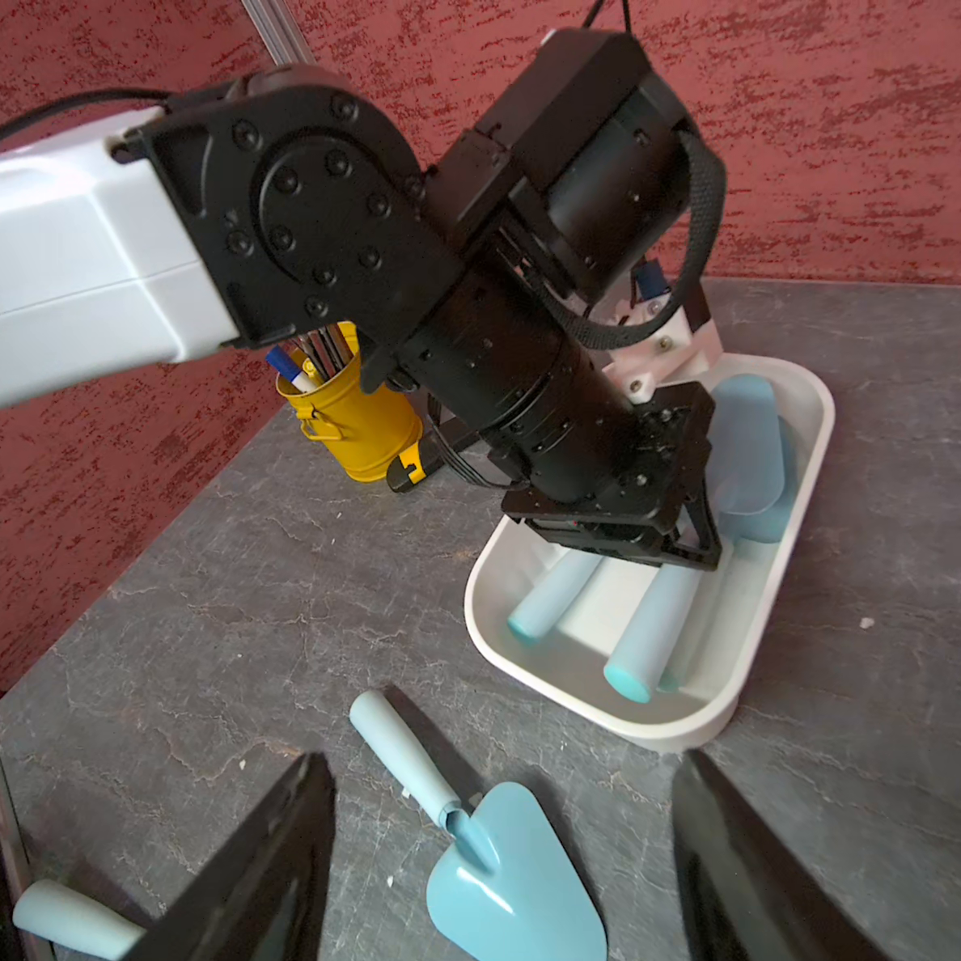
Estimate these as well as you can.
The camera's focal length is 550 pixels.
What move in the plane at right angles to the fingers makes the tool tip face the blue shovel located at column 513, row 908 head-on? Slide 0.3 inches right and 8.2 inches down.
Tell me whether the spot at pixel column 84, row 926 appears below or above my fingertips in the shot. In the shot, the spot at pixel column 84, row 926 is below the fingertips.
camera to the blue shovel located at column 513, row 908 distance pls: I'd estimate 10.5 inches.
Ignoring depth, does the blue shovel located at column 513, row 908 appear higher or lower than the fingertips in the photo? In the photo, the blue shovel located at column 513, row 908 appears lower than the fingertips.
